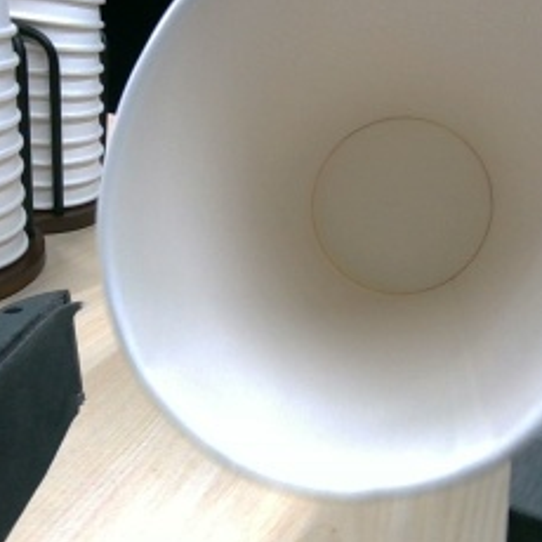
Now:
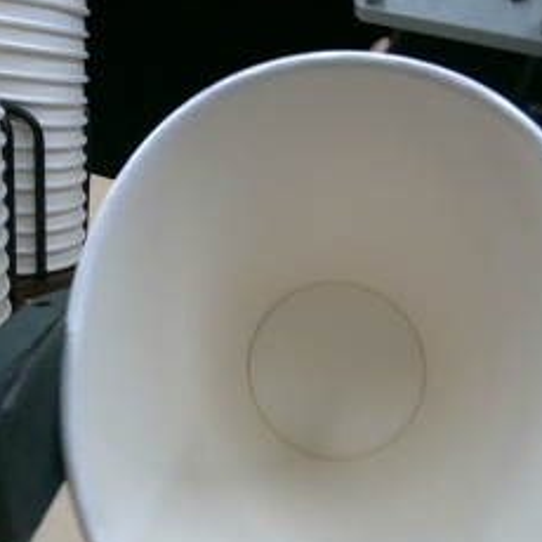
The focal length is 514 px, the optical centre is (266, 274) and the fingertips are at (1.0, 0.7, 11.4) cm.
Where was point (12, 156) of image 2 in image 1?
[27, 81]
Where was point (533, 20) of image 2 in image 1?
out of view
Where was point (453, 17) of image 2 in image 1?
out of view
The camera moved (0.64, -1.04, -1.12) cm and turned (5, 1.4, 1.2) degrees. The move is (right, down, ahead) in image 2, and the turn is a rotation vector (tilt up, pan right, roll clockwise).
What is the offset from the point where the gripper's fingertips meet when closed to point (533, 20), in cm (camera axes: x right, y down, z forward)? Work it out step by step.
In image 1: out of view, so can't triangulate
Depth by eye ≈ 13.6 cm
Right of the camera ≈ 7.2 cm
Down from the camera ≈ -6.8 cm
Offset = (right, down, depth) - fingertips = (7.2, -6.8, 13.6) - (1.0, 0.7, 11.4) = (6.2, -7.5, 2.2) cm
Is that point where the fingertips would close? no
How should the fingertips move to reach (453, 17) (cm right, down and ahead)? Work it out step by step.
In image 1: out of view, so can't triangulate
Depth by eye ≈ 14.2 cm
Right of the camera = (x - centre x) · depth / focal length = (453 - 266) · 14.2 / 514 = 5.2 cm
Down from the camera = (y - centre y) · depth / focal length = (17 - 274) · 14.2 / 514 = -7.1 cm
Offset = (right, down, depth) - fingertips = (5.2, -7.1, 14.2) - (1.0, 0.7, 11.4) = (4.2, -7.8, 2.8) cm
Is that point where the fingertips would close? no
